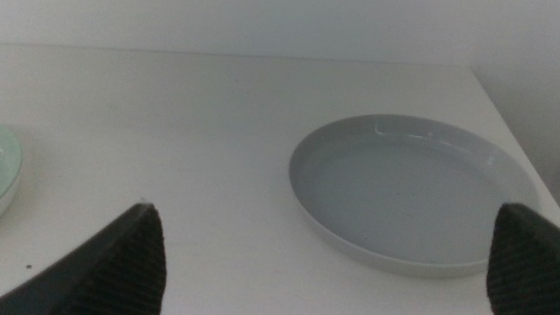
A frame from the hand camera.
If each half of the frame held a separate inventory, which half's inventory, left or right, would contain the grey bowl at [412, 190]? Answer: right
If the arm reached for the image centre instead of the grey bowl at [412, 190], which way would it need to shift to reach the grey bowl at [412, 190], left or right? Answer: right
